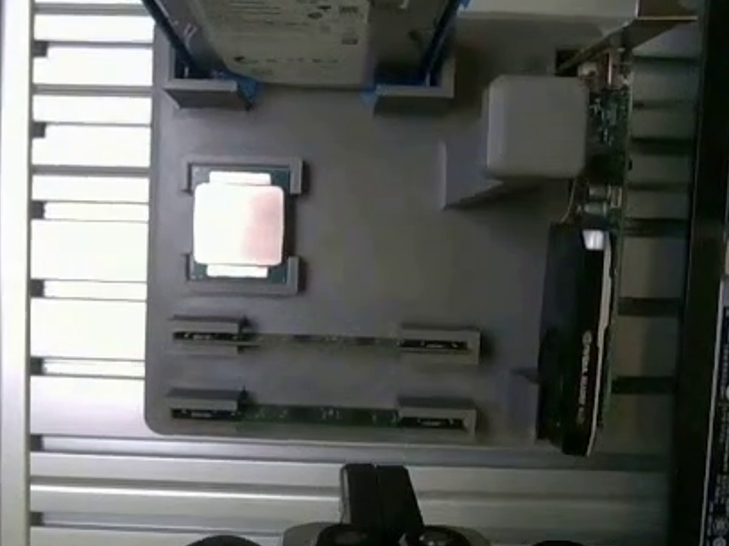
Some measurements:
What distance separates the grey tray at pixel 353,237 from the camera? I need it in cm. Around 34.2 centimetres
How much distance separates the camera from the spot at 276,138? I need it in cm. Around 34.0 centimetres
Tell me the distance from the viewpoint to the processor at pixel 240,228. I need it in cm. Around 32.7 centimetres
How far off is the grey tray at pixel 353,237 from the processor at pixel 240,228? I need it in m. Around 0.055 metres
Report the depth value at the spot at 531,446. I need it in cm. Around 35.4 centimetres
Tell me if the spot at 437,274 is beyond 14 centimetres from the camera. Yes
